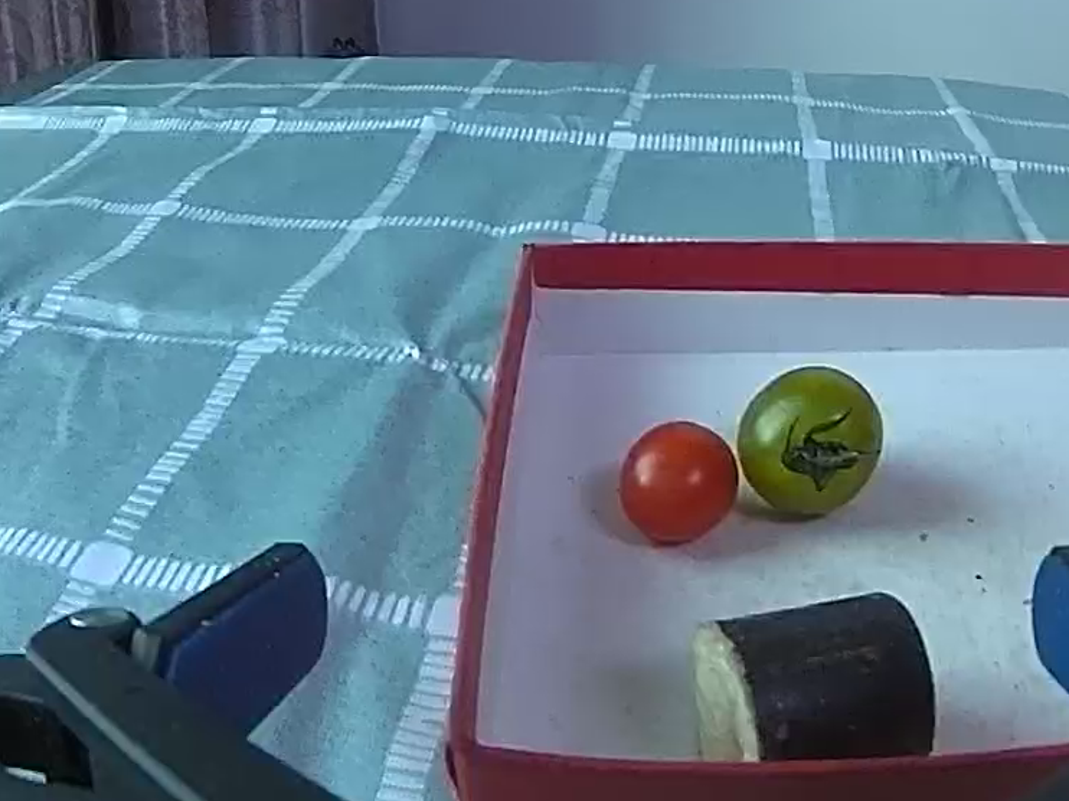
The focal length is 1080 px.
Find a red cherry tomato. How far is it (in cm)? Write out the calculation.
Pixel: (676, 489)
Edge pixels: (634, 524), (721, 437)
Span in pixels = sqrt((721 - 634)^2 + (524 - 437)^2) = 123 px
Actual span: about 2.8 cm
Distance = focal length * actual span / span in pixels = 1080 * 2.8 / 123 = 24.6 cm
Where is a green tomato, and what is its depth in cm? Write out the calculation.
Pixel: (811, 430)
Edge pixels: (757, 493), (863, 387)
Span in pixels = sqrt((863 - 757)^2 + (493 - 387)^2) = 150 px
Actual span: about 3.5 cm
Distance = focal length * actual span / span in pixels = 1080 * 3.5 / 150 = 25.2 cm
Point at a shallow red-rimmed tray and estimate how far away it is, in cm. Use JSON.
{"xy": [1059, 391], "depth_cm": 31.2}
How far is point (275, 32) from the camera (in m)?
1.215
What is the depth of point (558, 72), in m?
0.643
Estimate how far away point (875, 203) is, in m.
0.457
